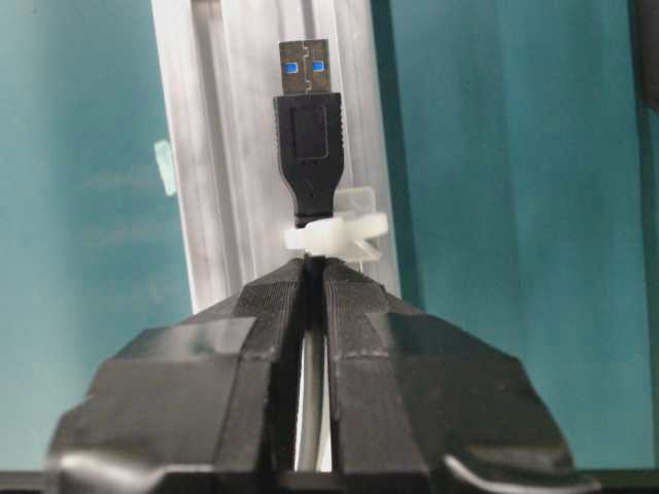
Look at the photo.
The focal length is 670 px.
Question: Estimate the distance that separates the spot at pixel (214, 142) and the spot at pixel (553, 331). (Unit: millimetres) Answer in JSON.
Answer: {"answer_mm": 125}

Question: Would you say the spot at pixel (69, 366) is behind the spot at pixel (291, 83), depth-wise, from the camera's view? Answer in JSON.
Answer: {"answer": true}

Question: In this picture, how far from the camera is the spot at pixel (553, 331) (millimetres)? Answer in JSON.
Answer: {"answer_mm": 220}

